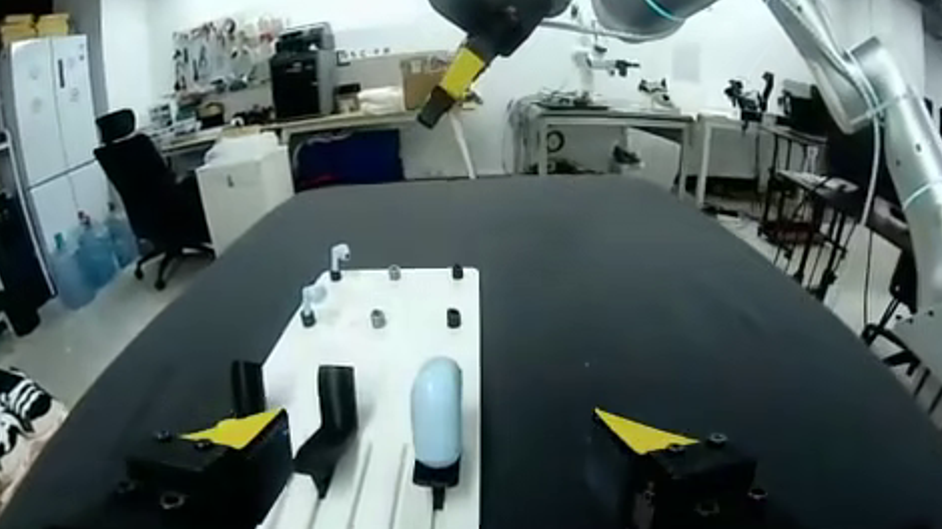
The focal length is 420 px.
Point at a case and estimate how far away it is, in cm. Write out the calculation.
Position in the image: (435, 413)
Edges: (411, 420), (461, 420)
Apparent size = 461 − 411 = 50 px
Real size ≈ 2.2 cm
Distance from the camera = focal length × real size ÷ apparent size = 420 × 2.2 ÷ 50 = 18.5 cm
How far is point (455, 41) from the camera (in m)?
2.768
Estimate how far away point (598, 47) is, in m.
2.334
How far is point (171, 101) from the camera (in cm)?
290.3
